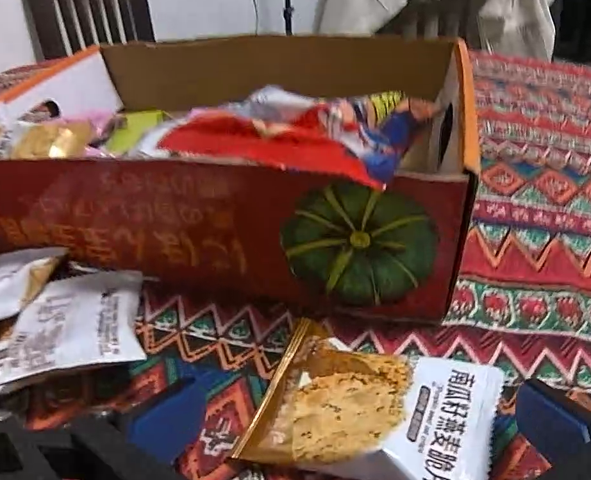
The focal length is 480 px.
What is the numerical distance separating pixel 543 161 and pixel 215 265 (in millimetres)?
245

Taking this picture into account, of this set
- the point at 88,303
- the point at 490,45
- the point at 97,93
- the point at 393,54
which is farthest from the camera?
the point at 490,45

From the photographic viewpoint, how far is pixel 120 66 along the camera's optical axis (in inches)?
16.20

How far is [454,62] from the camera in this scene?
31.3 centimetres

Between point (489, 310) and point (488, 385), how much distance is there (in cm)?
4.9

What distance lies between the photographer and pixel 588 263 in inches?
8.42

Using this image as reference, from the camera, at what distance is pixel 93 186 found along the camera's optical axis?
19.3 centimetres

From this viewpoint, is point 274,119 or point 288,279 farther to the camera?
point 288,279

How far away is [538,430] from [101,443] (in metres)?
0.102

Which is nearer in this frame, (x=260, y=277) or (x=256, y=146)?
(x=256, y=146)

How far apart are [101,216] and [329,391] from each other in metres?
0.128

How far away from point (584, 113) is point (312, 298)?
0.362 meters

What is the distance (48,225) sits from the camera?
21.9cm

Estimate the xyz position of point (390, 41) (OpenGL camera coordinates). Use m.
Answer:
(0.068, 0.152, -0.336)

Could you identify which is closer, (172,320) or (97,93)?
(172,320)

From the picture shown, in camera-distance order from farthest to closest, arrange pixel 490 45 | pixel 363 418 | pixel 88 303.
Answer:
pixel 490 45 → pixel 88 303 → pixel 363 418

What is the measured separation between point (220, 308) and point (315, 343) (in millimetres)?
55

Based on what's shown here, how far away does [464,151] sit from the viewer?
16.4 centimetres

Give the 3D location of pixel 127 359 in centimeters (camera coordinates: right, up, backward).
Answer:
(-6.2, -4.2, -16.2)

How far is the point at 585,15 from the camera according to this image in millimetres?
2477

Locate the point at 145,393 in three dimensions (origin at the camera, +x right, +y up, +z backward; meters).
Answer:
(-0.060, -0.059, -0.174)

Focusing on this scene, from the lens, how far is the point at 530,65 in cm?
51.7

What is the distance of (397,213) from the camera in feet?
0.533
